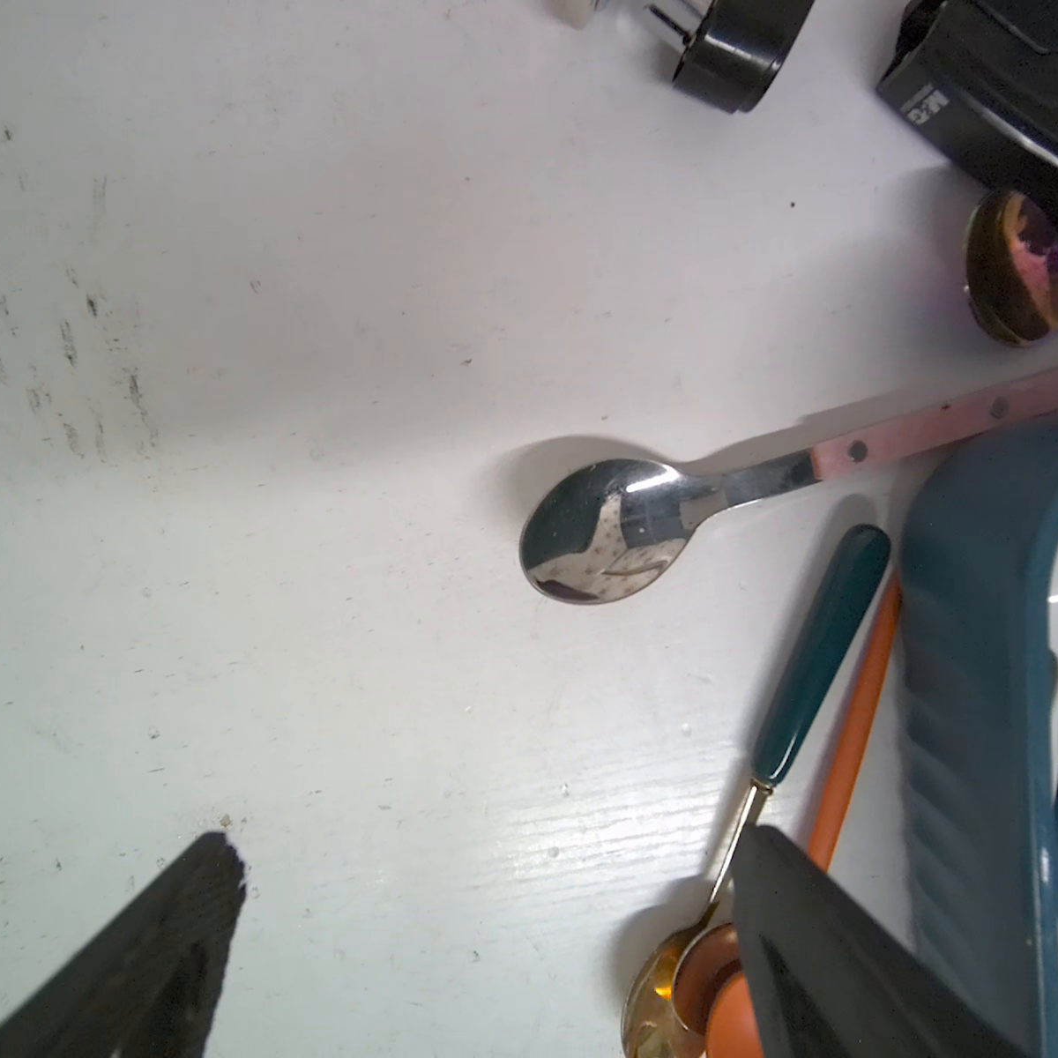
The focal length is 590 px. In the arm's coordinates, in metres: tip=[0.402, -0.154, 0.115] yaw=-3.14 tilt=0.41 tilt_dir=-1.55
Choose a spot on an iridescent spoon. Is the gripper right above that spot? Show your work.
Iridescent spoon: pixel (1027, 302)
Going straight down, the gripper lands at: (497, 664)
Error right in the image ≈ 0.162 m
Error up in the image ≈ 0.108 m
Image right, in the arm's axes = (cos(yaw), sin(yaw)) = (cos(-3.14), sin(-3.14)) = (-1.000, -0.002)
Image up, in the arm's axes = (-sin(yaw), cos(yaw)) = (0.002, -1.000)
Move = error right × image right + error up × image up = 0.162 × (-1.000, -0.002) + 0.108 × (0.002, -1.000) = (-0.162, -0.108) m
Goal = tip + move = (0.402, -0.154) + (-0.162, -0.108) = (0.240, -0.262) m
Length of the move = √((-0.162)² + (-0.108)²) = 0.195 m
Lined up (within 0.02 m)? 0.195 ≥ 0.02, so no
